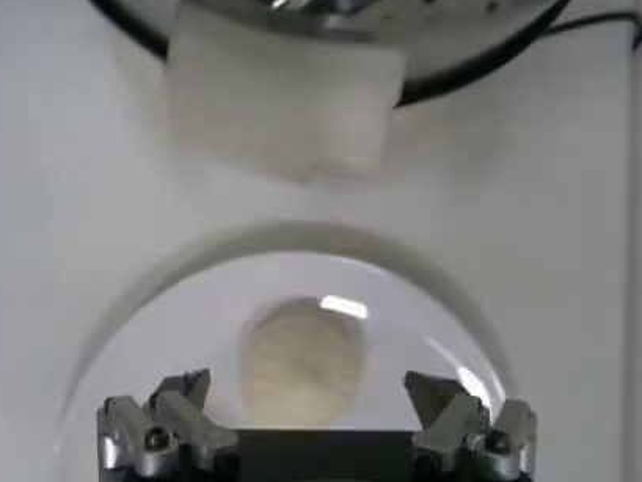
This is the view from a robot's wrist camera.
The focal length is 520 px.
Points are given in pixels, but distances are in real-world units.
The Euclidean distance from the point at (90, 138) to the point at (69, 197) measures 44 mm.
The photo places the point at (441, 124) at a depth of 405 mm.
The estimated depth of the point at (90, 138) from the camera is 359 mm.
